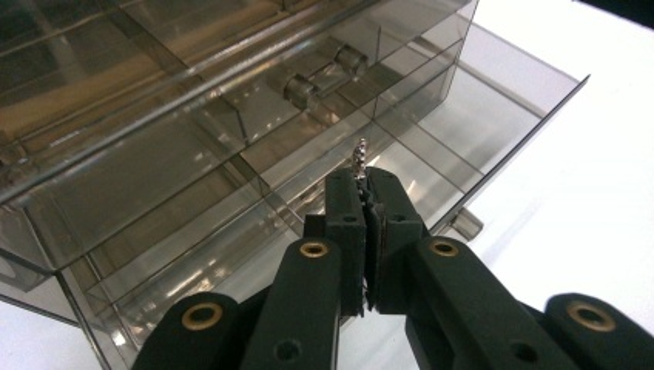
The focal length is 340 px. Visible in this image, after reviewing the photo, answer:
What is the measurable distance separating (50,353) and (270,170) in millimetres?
134

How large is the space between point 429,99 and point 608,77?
15.1 cm

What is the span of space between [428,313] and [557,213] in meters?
0.163

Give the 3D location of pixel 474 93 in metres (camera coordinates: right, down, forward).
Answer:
(0.107, -0.067, 0.243)

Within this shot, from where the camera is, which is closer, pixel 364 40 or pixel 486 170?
pixel 364 40

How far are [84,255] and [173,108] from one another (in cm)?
5.3

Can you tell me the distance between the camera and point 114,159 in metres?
0.089

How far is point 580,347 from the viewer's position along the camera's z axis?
5.1cm

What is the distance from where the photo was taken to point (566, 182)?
0.655 feet

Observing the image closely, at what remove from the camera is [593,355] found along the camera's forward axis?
0.162ft

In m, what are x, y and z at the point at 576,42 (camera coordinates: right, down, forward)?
(0.206, -0.119, 0.275)

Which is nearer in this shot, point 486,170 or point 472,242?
point 472,242

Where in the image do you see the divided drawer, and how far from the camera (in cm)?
(463, 116), 23.1 cm

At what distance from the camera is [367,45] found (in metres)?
0.138

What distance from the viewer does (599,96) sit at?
0.239m

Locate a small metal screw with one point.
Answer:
(358, 158)

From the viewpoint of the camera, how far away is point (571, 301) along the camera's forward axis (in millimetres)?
60

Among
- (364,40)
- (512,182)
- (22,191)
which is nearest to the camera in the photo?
(22,191)

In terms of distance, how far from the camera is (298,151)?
0.489ft
